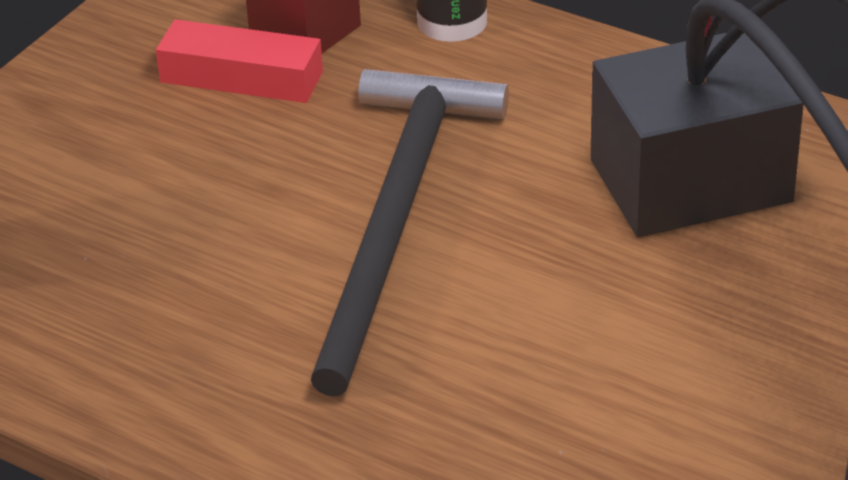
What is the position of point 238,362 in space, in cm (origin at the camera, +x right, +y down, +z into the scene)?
(-12.3, 8.1, 144.7)

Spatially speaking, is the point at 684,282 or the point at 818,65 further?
the point at 818,65

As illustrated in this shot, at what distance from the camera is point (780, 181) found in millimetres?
1534

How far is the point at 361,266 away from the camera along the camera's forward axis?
4.847ft

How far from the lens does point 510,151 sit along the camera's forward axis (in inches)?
63.33

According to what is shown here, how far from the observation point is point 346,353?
4.646ft

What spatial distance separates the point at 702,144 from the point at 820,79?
1.33m

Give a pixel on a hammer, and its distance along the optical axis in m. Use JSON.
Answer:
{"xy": [394, 201], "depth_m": 1.529}

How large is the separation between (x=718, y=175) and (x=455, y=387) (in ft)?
0.82

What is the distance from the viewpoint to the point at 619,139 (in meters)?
1.52

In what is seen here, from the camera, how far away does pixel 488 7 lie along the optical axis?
1.75 metres

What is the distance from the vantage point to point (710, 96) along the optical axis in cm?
149.9

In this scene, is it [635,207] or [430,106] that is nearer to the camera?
[635,207]

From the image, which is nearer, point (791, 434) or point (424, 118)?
point (791, 434)

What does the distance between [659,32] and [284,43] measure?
4.171 feet

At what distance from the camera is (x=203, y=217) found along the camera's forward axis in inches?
61.50

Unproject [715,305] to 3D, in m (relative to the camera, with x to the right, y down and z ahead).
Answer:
(0.197, 0.044, 1.474)

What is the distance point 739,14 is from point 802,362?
25.2cm
